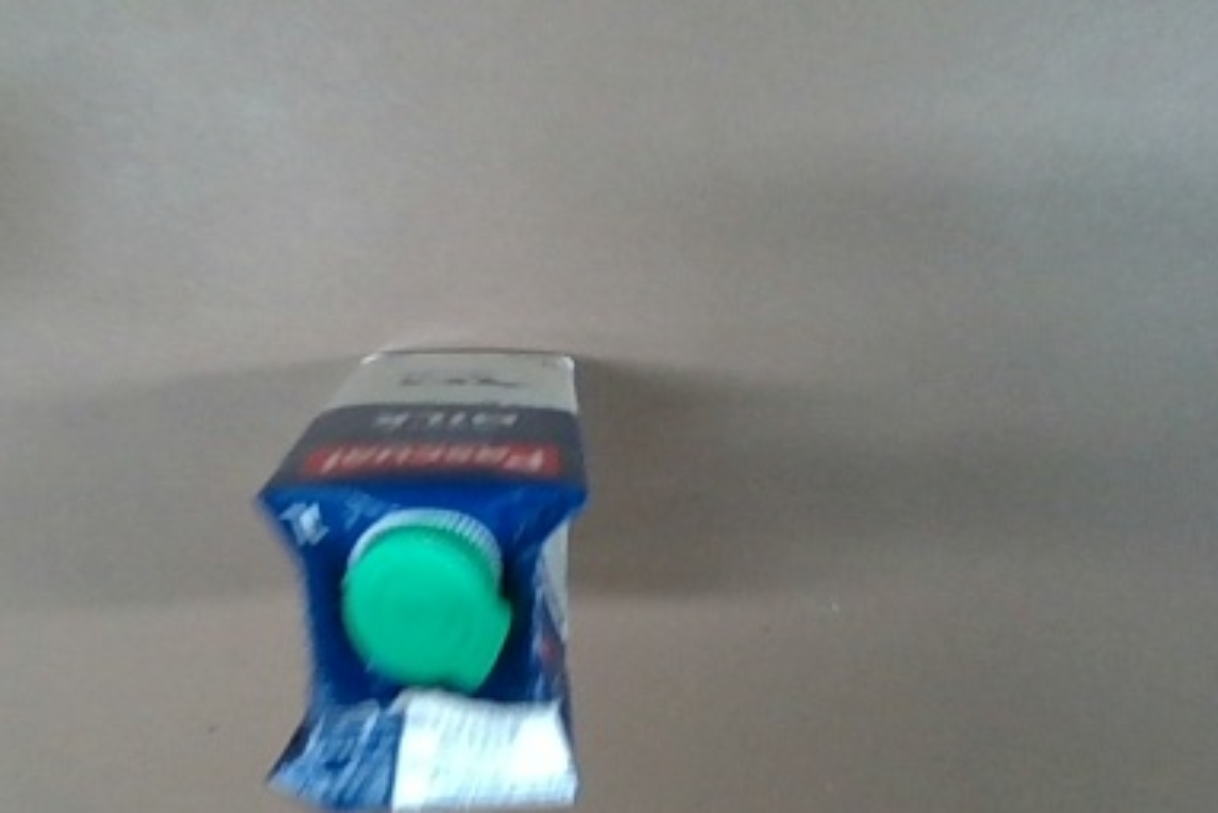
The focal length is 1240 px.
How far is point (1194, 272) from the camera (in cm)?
42.6
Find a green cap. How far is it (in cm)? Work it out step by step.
Pixel: (428, 613)
Edge pixels: (427, 514), (427, 683)
Size in pixels = 683 - 514 = 169 px
Real size ~ 3.5 cm
Depth = focal length * real size / size in pixels = 1240 * 3.5 / 169 = 25.7 cm
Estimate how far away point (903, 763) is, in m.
0.476
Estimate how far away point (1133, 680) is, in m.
0.463
